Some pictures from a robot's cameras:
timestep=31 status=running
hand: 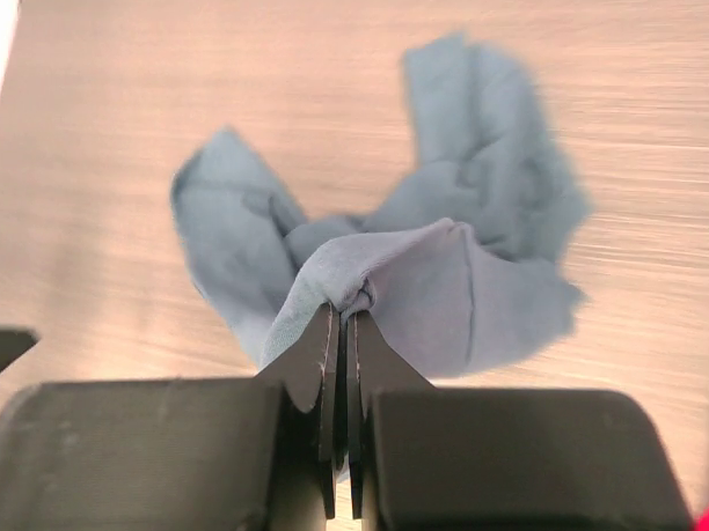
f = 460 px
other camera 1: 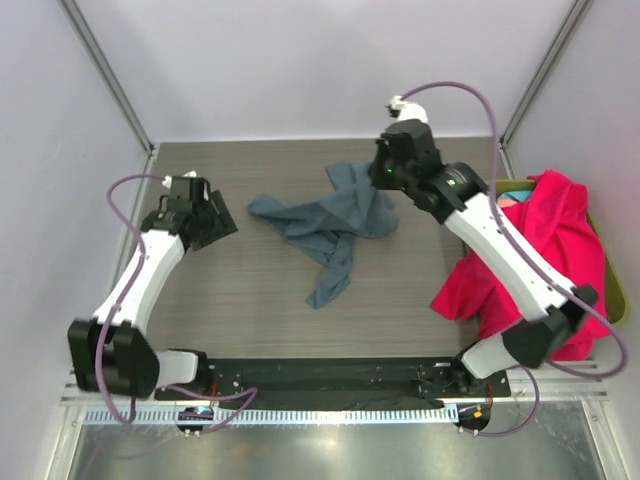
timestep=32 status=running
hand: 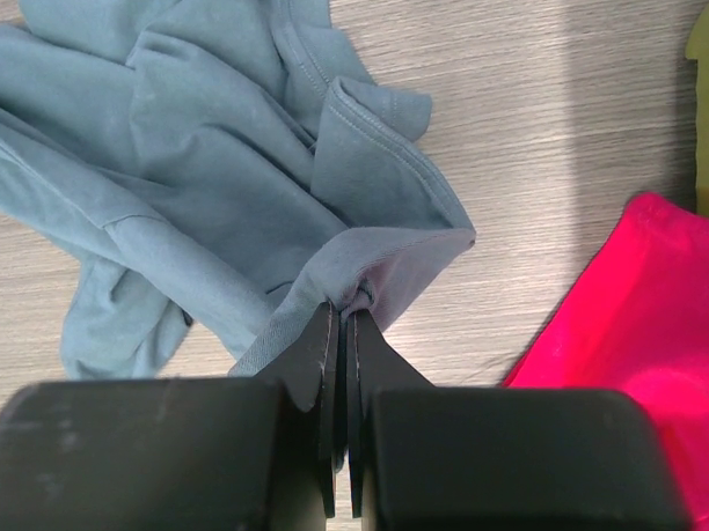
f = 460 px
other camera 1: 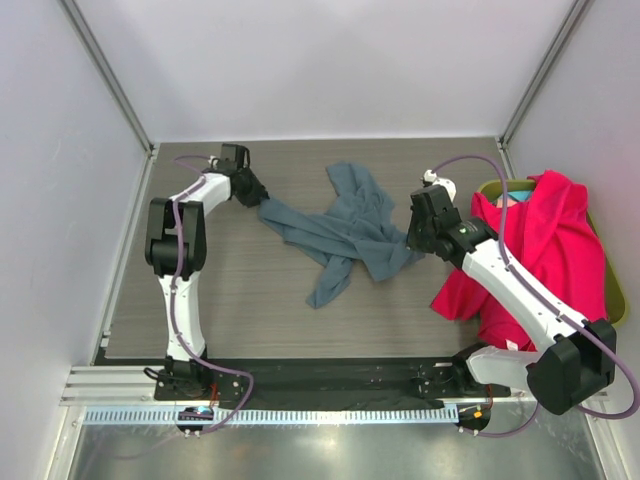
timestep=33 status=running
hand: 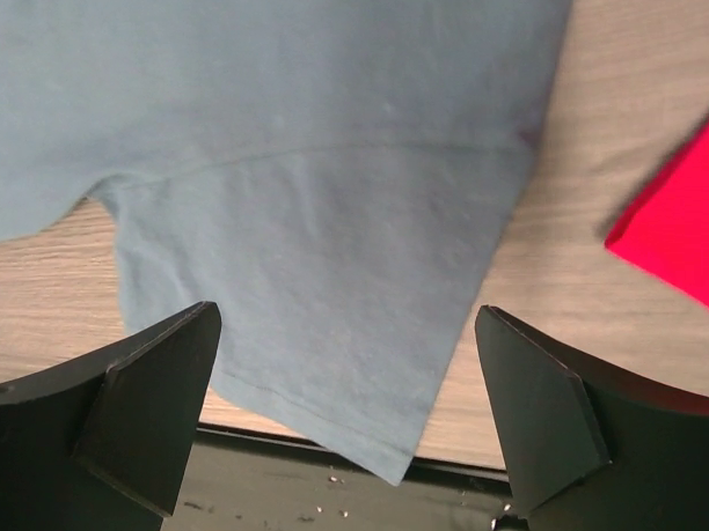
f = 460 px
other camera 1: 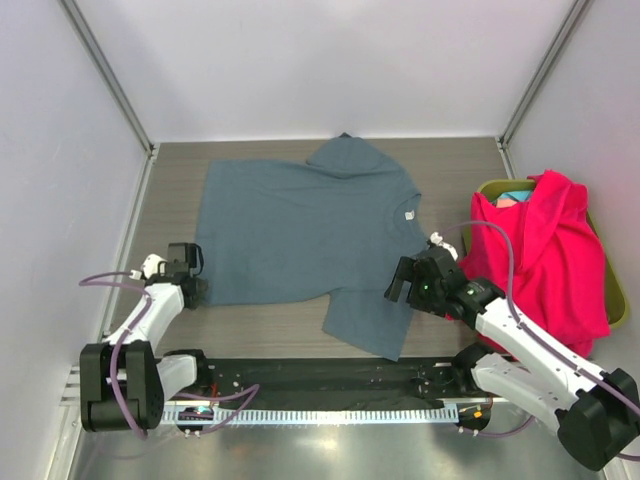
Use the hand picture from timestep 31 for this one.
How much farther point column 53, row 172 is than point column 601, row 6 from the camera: 5.2 inches.
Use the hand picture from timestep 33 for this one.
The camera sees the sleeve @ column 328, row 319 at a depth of 9.1 inches.
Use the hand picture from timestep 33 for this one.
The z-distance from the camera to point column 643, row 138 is 6.1 inches.
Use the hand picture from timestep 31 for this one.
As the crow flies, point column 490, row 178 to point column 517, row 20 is 6.4 inches.
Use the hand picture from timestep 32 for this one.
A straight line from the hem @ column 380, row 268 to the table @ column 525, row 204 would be 6.6 inches long.
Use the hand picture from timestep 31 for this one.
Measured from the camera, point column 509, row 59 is 17.2 inches away.
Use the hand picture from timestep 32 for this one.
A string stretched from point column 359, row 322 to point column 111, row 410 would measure 3.6 inches.
